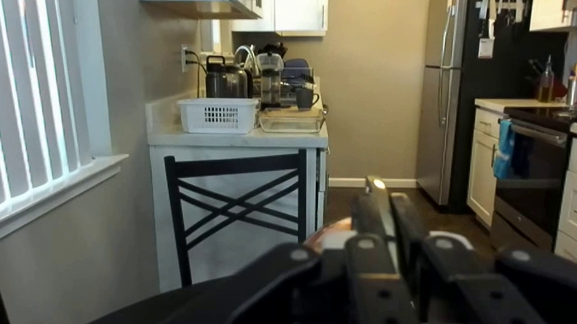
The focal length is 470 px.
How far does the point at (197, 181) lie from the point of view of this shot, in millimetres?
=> 1542 mm
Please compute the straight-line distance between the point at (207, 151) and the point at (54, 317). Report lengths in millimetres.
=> 760 mm
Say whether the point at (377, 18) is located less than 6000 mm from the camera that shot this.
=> yes
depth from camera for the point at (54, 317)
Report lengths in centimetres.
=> 112.5 cm
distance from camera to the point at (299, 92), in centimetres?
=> 237.2 cm
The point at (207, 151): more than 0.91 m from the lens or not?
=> yes
